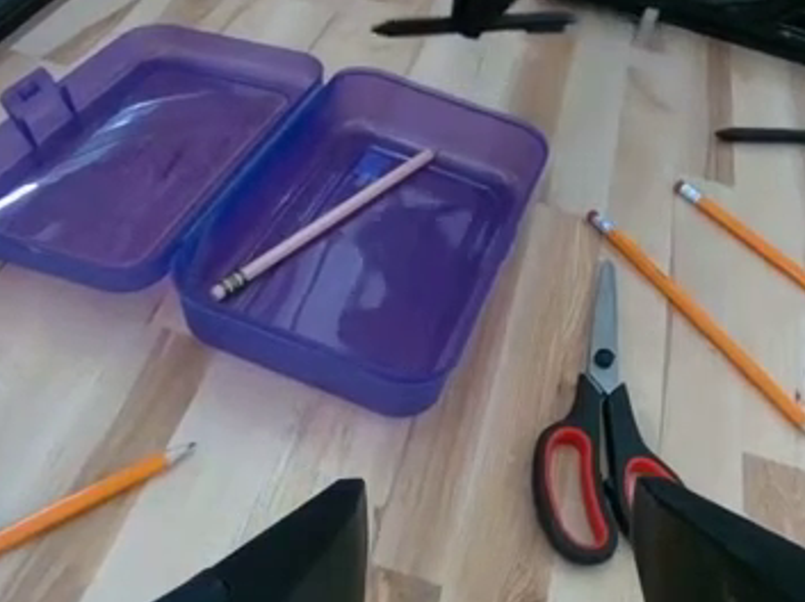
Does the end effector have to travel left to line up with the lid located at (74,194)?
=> Yes
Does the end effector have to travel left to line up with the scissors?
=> No
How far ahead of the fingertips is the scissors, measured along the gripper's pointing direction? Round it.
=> 24cm
